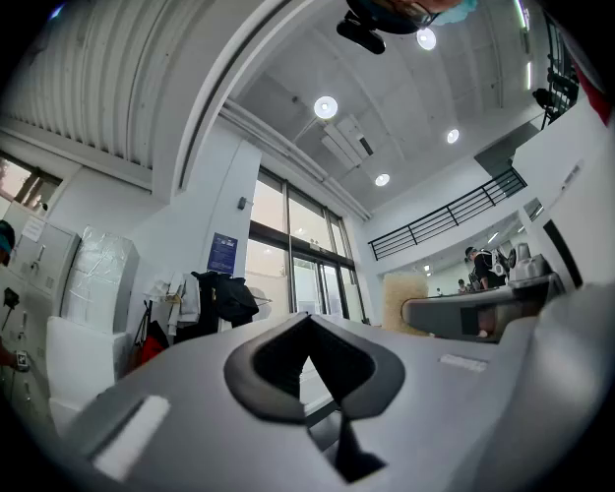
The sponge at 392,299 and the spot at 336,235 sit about 4.74 meters from each other.
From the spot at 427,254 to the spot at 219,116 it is 6.94 meters.
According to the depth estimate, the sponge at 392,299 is 0.14 meters from the camera.
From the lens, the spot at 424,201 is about 4.68 meters away.
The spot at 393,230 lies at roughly 5.25 meters from the camera.
